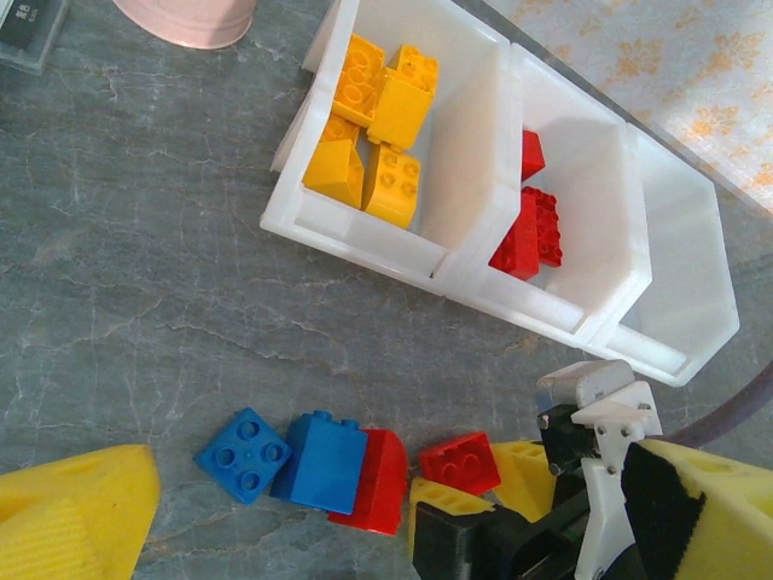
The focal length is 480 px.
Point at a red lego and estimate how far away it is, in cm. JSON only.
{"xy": [460, 464], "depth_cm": 27.0}
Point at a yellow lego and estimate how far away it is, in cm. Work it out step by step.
Location: (390, 192)
Endpoints: (365, 179), (417, 192)
Span in pixels = √((417 − 365)² + (192 − 179)²) = 54 px
True span ≈ 3.5 cm
Depth = focal length × true span ÷ span in pixels = 480 × 3.5 ÷ 54 = 31.1 cm
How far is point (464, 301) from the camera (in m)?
0.30
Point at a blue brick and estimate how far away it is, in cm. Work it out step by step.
Location: (245, 456)
Endpoints: (220, 433), (269, 481)
Span in pixels = √((269 − 220)² + (481 − 433)²) = 69 px
True span ≈ 3.2 cm
Depth = focal length × true span ÷ span in pixels = 480 × 3.2 ÷ 69 = 22.3 cm
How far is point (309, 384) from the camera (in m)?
0.26
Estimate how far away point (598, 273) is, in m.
0.34
